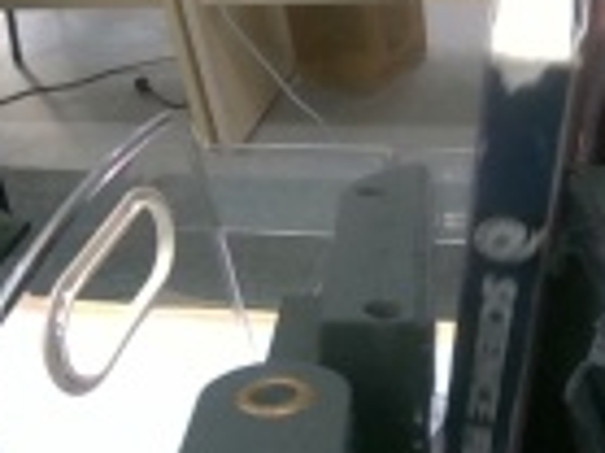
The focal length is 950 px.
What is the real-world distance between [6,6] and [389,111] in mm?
750

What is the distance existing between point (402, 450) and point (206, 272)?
0.311 meters

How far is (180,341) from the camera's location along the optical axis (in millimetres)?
396

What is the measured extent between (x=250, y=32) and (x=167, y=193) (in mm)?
1571

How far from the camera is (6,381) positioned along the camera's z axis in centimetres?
29.9

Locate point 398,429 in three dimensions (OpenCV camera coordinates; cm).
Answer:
(0.8, 1.7, 7.8)

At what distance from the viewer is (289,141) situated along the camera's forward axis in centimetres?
187.0

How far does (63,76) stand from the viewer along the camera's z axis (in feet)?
7.658

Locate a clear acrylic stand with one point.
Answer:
(119, 289)

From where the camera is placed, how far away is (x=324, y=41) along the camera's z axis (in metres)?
1.954

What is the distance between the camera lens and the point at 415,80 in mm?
1991

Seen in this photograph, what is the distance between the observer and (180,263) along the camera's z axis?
37.8cm

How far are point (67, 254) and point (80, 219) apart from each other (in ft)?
0.042

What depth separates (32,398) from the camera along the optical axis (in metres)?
0.310

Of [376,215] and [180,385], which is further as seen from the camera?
[180,385]

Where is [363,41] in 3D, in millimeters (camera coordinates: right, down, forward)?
(127, -375, 1899)
